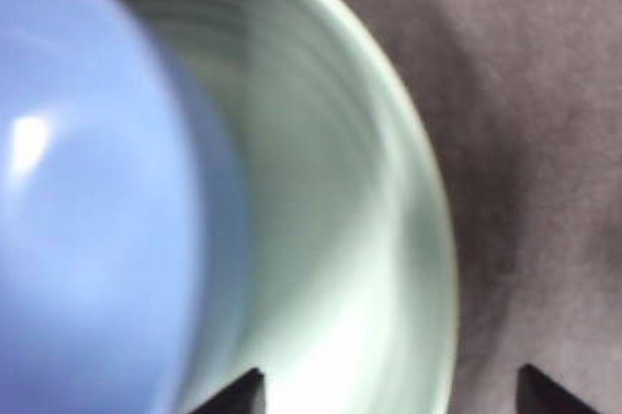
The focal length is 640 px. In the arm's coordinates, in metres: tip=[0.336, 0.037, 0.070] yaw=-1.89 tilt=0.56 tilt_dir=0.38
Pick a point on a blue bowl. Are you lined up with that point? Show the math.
Blue bowl: pixel (88, 211)
Spot straight below the gripper: (428, 371)
Error right in the image ≈ -0.111 m
Error up in the image ≈ 0.039 m
Image right, in the arm's axes = (cos(yaw), sin(yaw)) = (cos(-1.89), sin(-1.89)) = (-0.314, -0.949)
Image up, in the arm's axes = (-sin(yaw), cos(yaw)) = (0.949, -0.314)
Move = error right × image right + error up × image up = -0.111 × (-0.314, -0.949) + 0.039 × (0.949, -0.314) = (0.072, 0.093) m
Goal = tip + move = (0.336, 0.037) + (0.072, 0.093) = (0.408, 0.130) m
Distance to move = √(0.072² + 0.093²) = 0.118 m
Lined up (within 0.02 m)? 0.118 ≥ 0.02, so no
